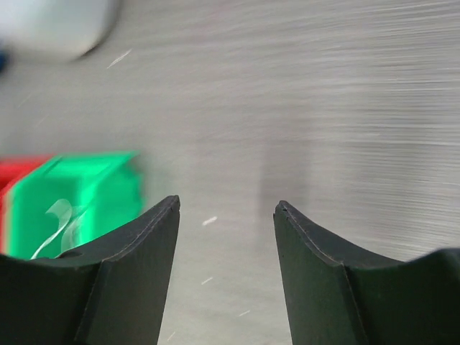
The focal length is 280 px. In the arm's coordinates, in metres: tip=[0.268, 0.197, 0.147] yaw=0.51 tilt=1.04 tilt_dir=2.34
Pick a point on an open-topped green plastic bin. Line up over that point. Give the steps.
Open-topped green plastic bin: at (60, 218)
Going straight down, the gripper lands at: (283, 205)
Offset right in the image ≈ -0.264 m
Offset up in the image ≈ -0.017 m
Image right, in the arm's axes = (cos(yaw), sin(yaw)) = (cos(0.51), sin(0.51)) = (0.873, 0.488)
Image up, in the arm's axes = (-sin(yaw), cos(yaw)) = (-0.488, 0.873)
Move = offset right × image right + offset up × image up = -0.264 × (0.873, 0.488) + (-0.017) × (-0.488, 0.873) = (-0.222, -0.144) m
New position = tip + move = (0.268, 0.197) + (-0.222, -0.144) = (0.046, 0.053) m
Length of the move = √((-0.222)² + (-0.144)²) = 0.265 m
Lined up to begin with (within 0.02 m)? 0.265 ≥ 0.02, so no
